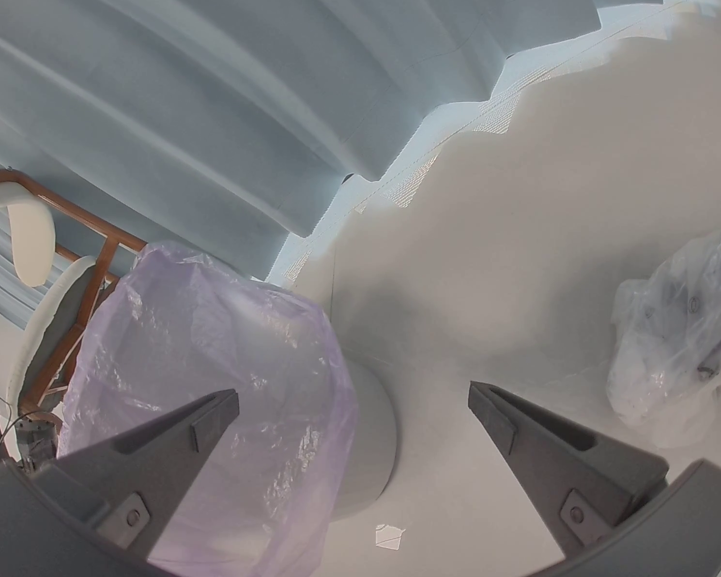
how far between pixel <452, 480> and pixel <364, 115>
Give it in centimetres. 46.5 cm
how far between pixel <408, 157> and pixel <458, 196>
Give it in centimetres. 16.9 cm
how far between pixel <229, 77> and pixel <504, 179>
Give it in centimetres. 45.7 cm
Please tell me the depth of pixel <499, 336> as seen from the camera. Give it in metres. 0.204 m
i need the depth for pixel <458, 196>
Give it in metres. 0.308 m
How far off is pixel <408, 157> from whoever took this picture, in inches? 16.5 in
